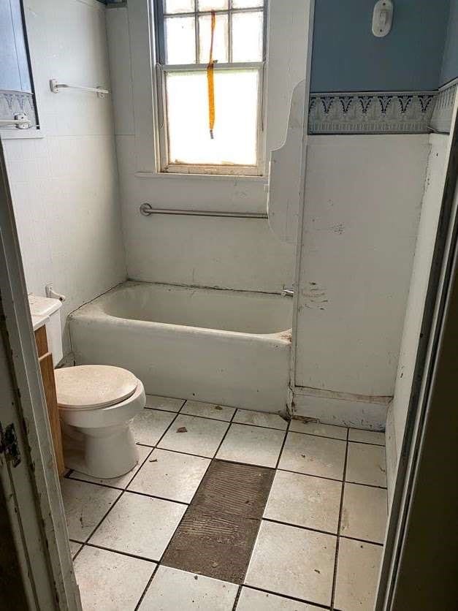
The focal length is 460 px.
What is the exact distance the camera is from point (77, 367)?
6.70ft

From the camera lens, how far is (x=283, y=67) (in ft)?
8.05

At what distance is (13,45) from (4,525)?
1.93m

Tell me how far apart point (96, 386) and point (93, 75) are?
68.6 inches

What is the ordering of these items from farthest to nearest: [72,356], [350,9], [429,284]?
[72,356] → [350,9] → [429,284]

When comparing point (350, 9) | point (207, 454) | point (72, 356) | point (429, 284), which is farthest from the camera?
point (72, 356)

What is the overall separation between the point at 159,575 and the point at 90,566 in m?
0.23

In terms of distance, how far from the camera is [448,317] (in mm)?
655

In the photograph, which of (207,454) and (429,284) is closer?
(429,284)

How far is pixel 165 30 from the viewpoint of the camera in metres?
2.64

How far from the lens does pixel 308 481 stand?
1899mm

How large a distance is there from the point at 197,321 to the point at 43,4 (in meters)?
1.83

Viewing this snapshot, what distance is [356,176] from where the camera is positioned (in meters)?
1.92

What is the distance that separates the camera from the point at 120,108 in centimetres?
278

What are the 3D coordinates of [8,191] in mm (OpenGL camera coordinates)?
(-353, 182, -742)

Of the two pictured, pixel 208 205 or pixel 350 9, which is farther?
pixel 208 205

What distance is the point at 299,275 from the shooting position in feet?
6.92

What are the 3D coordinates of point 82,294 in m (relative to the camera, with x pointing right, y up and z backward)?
(-0.84, 0.06, -2.68)

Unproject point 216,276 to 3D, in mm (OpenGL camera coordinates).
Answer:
(-80, 185, -2969)

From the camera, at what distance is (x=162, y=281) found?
3.09 meters

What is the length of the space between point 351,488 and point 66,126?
2191 millimetres

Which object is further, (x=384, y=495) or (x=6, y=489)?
(x=384, y=495)

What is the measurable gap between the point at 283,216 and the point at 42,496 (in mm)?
1586
